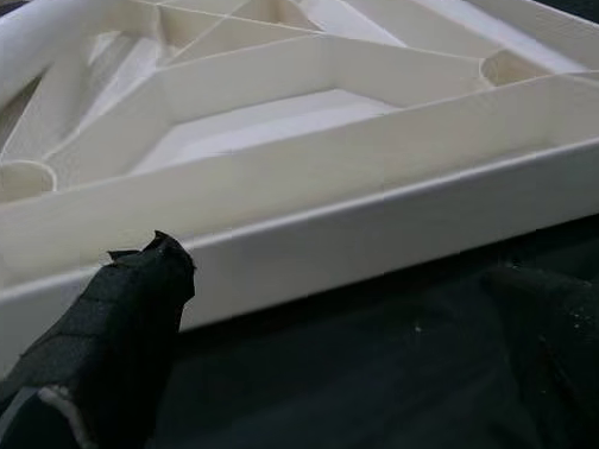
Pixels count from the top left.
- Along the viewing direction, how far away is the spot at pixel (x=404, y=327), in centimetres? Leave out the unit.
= 15.4
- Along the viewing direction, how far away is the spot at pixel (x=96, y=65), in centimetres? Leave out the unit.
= 32.5
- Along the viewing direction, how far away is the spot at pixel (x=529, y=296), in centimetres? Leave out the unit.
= 8.3
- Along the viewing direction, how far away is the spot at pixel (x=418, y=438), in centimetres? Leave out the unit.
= 12.7
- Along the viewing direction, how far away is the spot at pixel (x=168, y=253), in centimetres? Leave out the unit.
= 9.2
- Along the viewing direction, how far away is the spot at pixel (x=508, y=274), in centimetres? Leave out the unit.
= 9.2
